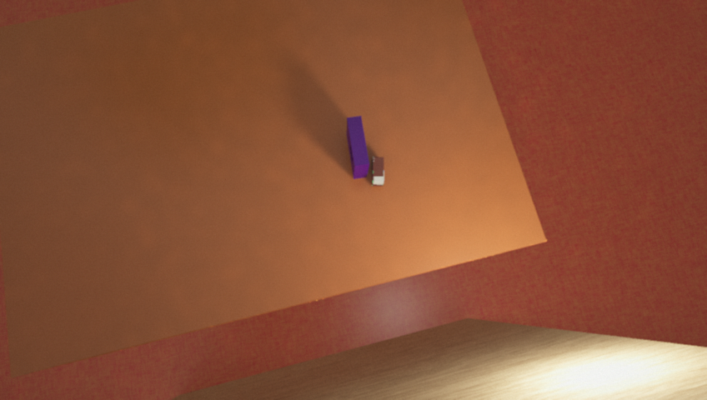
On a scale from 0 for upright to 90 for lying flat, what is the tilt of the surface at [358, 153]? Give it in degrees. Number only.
90

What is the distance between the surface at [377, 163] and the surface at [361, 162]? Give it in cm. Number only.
7.7

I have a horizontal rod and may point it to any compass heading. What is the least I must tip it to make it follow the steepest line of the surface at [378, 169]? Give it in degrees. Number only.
0

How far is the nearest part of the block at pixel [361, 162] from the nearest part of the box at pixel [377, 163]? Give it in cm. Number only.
1.2

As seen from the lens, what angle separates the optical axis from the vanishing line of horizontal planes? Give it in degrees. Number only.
77

